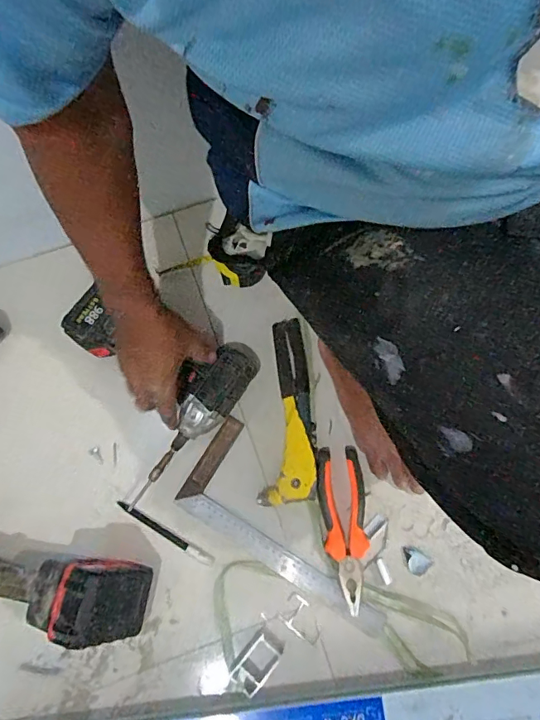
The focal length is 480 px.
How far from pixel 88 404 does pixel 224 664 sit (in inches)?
14.84

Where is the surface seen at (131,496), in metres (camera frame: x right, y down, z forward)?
(-0.185, 0.182, 0.638)

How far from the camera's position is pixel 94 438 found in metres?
0.663

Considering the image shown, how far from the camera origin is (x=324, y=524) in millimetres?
616

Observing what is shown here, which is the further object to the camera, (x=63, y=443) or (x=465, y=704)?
(x=63, y=443)

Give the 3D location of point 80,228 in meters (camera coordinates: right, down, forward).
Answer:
(-0.171, -0.119, 0.432)

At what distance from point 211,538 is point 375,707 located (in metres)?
0.264

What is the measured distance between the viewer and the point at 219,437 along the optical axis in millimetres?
654

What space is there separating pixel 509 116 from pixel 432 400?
159mm

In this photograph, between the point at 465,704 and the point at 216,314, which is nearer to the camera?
the point at 465,704

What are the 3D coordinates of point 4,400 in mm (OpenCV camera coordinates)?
(-382, 58, 687)

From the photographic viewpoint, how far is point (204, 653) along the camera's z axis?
58.0 centimetres

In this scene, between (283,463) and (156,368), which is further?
(283,463)

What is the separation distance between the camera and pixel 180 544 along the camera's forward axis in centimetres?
61.1

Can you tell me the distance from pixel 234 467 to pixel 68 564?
0.228 m

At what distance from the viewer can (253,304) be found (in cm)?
71.0

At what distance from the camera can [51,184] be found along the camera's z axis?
409 millimetres

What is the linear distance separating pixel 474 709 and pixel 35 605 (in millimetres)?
499

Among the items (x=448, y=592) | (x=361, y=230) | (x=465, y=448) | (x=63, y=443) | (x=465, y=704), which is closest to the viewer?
(x=465, y=448)

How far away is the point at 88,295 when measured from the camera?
2.077 feet

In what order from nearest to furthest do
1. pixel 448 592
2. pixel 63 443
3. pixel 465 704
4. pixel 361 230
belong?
1. pixel 361 230
2. pixel 465 704
3. pixel 448 592
4. pixel 63 443

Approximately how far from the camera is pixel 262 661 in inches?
22.45

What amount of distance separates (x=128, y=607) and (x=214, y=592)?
112 millimetres
